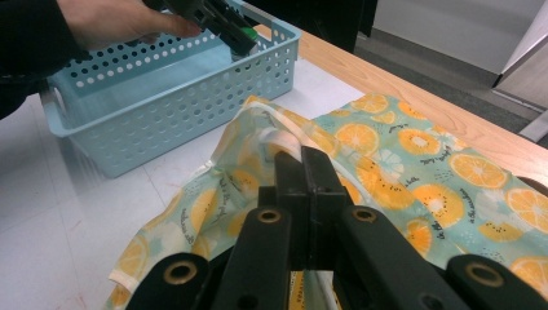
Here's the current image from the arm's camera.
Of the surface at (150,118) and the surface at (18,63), the surface at (18,63) is higher.
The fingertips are 0.155 m off the work surface.
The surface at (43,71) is 0.102 m above the work surface.
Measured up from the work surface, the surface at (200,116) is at 0.026 m.
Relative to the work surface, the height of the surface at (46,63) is 0.110 m.
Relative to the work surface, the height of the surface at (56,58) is 0.110 m.
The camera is 0.246 m above the work surface.
